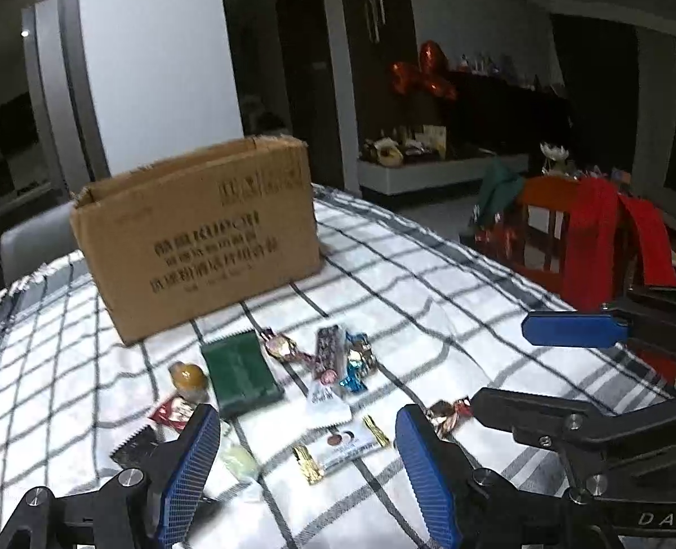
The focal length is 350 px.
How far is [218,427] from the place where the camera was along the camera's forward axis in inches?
4.24

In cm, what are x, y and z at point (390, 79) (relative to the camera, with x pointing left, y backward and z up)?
(-43.5, -239.1, 153.5)

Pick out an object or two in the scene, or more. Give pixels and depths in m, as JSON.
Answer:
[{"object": "dark grey check", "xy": [368, 530], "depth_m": 0.151}]

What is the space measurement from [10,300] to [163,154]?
98.1cm

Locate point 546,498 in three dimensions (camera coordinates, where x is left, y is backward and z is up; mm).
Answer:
(-56, -63, -54)

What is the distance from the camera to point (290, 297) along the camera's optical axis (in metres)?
0.360

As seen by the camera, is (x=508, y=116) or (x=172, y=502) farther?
(x=508, y=116)

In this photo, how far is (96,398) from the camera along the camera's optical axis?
0.240 m

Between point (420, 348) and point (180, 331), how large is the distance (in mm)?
232

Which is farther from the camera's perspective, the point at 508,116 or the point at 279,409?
the point at 508,116

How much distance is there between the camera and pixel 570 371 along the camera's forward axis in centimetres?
23.8

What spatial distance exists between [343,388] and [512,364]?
0.142 metres

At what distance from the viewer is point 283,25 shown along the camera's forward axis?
9.181ft

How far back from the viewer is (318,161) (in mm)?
3271

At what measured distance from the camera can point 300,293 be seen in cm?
36.6

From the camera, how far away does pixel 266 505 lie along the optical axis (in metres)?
0.167

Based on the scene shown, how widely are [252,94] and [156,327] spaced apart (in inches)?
147.36

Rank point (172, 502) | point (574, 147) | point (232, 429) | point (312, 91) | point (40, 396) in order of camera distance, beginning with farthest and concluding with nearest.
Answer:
point (574, 147) > point (312, 91) > point (40, 396) > point (232, 429) > point (172, 502)
